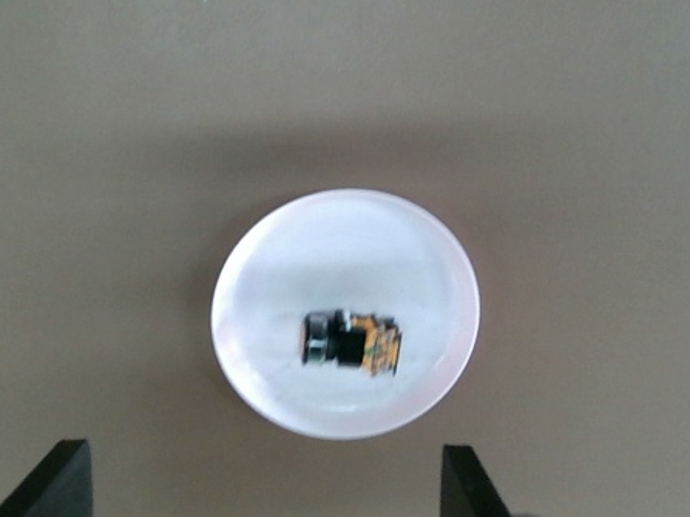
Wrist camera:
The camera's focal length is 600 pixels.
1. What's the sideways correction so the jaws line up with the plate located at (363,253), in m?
right: 0.050 m
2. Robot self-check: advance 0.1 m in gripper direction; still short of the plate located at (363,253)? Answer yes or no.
yes
